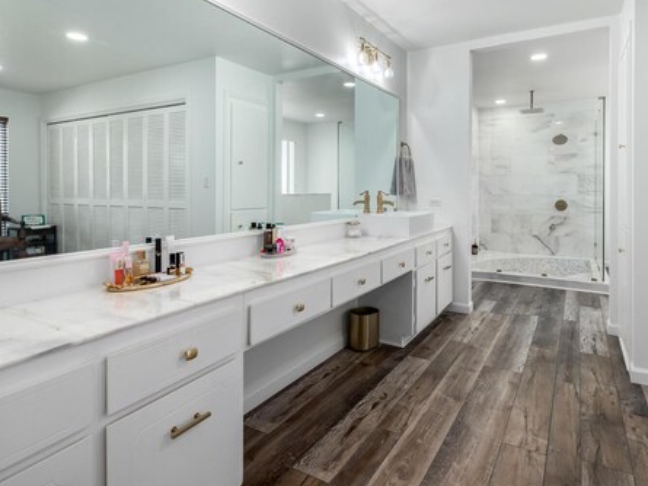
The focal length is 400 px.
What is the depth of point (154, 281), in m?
1.38
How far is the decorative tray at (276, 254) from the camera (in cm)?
206.1
